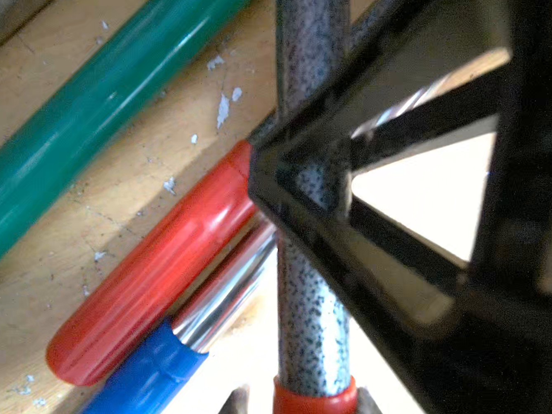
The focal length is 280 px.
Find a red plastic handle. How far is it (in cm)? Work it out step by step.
Pixel: (100, 335)
Opposite edges: (138, 246), (185, 289)
Span in the image = √((185 - 138)² + (289 - 246)²) = 64 px
Physical span ≈ 2.5 cm
Distance from the camera = focal length × physical span / span in the image = 280 × 2.5 / 64 = 10.9 cm
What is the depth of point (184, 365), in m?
0.117
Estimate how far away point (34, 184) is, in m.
0.103
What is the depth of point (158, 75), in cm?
10.7
